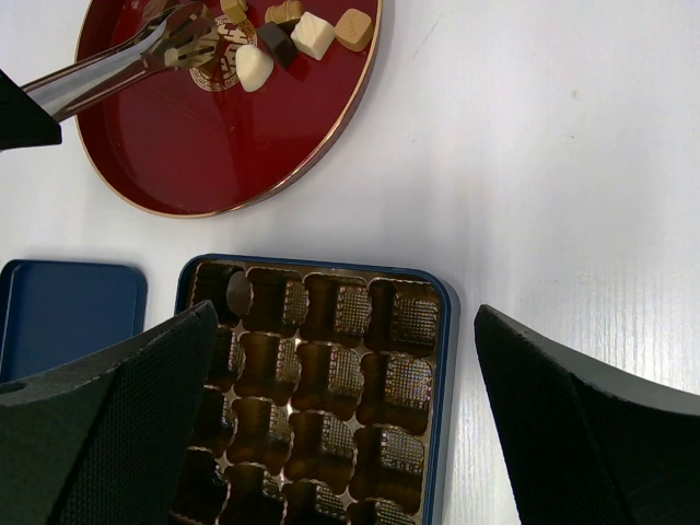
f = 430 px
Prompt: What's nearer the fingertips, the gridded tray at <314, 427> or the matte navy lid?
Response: gridded tray

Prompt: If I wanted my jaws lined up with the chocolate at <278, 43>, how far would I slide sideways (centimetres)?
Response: left 5.4

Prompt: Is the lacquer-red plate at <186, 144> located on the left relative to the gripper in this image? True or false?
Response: True.

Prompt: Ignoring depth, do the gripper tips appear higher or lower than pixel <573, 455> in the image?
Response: Higher.

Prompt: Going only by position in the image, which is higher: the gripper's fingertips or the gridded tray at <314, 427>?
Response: The gripper's fingertips.

